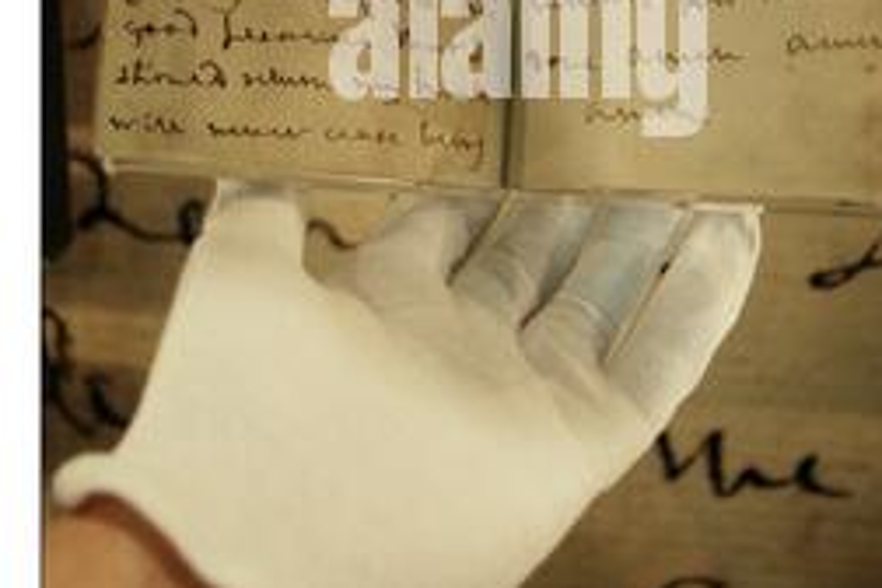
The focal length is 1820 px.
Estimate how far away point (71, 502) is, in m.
0.432
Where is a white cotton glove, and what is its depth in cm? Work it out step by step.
Location: (407, 411)
Edge pixels: (64, 502), (757, 243)
Size in the image = sqrt((757 - 64)^2 + (502 - 243)^2) = 740 px
Physical size ≈ 18.5 cm
Depth = focal length * physical size / size in the image = 1820 * 18.5 / 740 = 45.5 cm
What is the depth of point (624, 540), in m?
0.528
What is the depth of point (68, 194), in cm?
52.0
